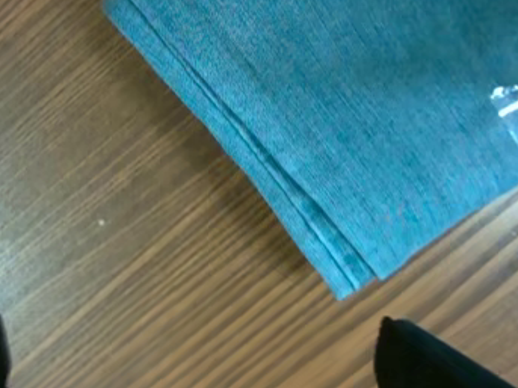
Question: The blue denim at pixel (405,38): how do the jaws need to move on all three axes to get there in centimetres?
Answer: right 7.9, up 3.4, forward 12.5

